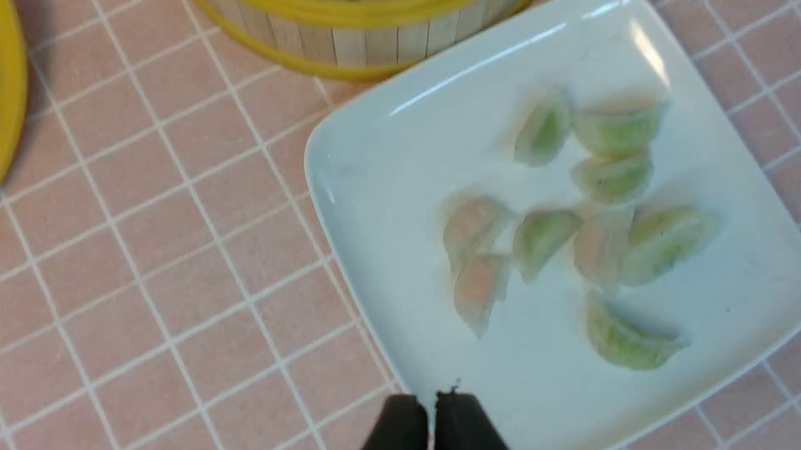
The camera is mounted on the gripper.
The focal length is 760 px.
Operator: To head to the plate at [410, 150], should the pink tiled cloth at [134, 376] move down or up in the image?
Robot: up
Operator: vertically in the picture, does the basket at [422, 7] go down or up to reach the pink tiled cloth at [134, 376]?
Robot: down
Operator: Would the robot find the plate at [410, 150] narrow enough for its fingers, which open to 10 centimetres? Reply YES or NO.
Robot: NO
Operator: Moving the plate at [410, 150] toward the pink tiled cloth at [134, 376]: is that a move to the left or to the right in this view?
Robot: left
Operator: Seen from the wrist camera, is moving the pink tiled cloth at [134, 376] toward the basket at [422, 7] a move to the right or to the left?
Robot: right
